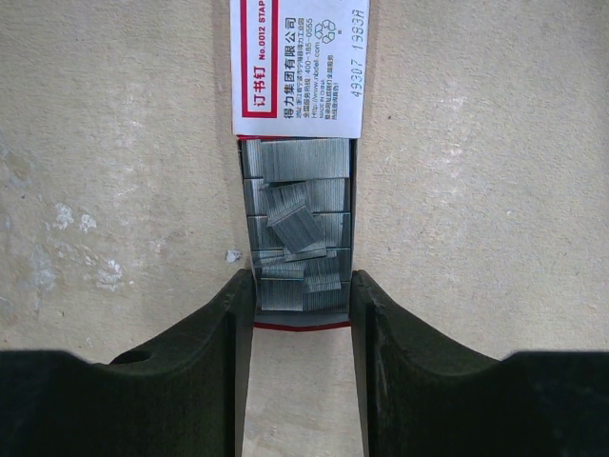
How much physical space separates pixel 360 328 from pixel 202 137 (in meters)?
0.08

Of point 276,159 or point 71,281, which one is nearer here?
point 276,159

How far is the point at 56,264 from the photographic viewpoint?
0.15m

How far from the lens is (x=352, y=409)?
177 mm

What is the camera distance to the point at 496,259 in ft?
0.51

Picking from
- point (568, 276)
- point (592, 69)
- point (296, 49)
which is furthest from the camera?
point (568, 276)

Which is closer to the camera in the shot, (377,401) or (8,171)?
(377,401)

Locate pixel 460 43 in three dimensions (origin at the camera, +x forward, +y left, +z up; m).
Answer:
(0.129, -0.049, 0.058)

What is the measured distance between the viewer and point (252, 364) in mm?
166

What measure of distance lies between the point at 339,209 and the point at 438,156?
0.04 meters

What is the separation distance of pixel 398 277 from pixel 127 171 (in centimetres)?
10.3

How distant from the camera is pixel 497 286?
16.0cm

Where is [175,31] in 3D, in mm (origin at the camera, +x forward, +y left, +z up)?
(124, 39, 59)

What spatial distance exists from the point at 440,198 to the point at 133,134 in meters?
0.11

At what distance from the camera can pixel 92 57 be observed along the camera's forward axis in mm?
125

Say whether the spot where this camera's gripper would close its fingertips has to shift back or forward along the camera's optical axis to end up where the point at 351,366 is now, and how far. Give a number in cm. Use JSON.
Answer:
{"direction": "forward", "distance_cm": 2.0}

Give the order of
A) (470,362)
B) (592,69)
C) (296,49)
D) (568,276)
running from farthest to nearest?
(568,276) → (592,69) → (296,49) → (470,362)

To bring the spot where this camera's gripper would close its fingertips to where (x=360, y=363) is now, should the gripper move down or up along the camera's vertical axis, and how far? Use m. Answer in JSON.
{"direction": "down", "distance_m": 0.019}

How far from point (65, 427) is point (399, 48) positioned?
129 mm

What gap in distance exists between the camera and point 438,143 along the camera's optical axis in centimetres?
14.0

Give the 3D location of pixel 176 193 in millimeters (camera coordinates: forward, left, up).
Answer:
(141, 43, 12)

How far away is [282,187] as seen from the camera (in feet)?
0.42

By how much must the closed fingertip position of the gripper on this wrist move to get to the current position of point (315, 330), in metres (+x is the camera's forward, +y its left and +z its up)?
(0.013, -0.005, -0.023)

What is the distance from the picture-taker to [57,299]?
0.499 ft

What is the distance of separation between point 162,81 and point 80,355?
11.0 centimetres

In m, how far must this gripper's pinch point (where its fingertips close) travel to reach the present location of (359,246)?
0.02
